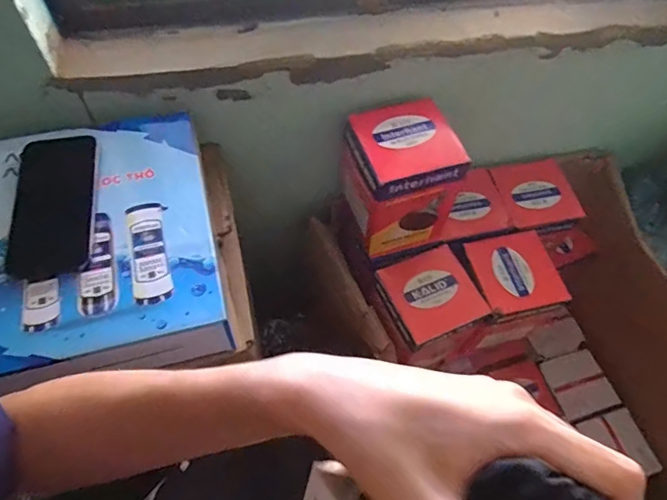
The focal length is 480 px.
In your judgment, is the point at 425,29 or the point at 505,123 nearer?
the point at 425,29

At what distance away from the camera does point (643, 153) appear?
87.7cm

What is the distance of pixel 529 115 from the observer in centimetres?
73.1

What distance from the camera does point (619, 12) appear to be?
65.9 centimetres

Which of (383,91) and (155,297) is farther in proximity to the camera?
(383,91)

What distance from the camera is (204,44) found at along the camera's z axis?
1.924 ft

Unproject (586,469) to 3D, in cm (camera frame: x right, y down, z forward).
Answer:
(9.5, 8.2, 18.0)

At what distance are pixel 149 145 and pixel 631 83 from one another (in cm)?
69.2

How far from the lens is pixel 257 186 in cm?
70.7

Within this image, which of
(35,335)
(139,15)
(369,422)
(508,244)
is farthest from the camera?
(508,244)

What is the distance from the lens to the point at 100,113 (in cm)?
56.1

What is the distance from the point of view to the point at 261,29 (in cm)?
59.6

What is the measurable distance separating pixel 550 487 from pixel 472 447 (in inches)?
1.15

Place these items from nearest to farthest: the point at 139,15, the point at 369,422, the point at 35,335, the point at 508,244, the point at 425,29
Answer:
the point at 369,422
the point at 35,335
the point at 139,15
the point at 425,29
the point at 508,244

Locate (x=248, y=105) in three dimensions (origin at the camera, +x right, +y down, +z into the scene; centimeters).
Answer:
(-10.7, -18.1, 60.4)

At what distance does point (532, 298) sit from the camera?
26.71 inches

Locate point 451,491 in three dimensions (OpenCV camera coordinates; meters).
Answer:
(0.045, 0.091, 0.182)

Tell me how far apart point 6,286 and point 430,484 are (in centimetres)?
42.5

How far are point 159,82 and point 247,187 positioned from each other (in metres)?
0.203

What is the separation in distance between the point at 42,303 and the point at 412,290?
442 mm

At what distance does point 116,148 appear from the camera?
52.0 cm

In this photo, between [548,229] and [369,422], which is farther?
[548,229]

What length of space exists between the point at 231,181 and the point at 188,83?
0.167 metres
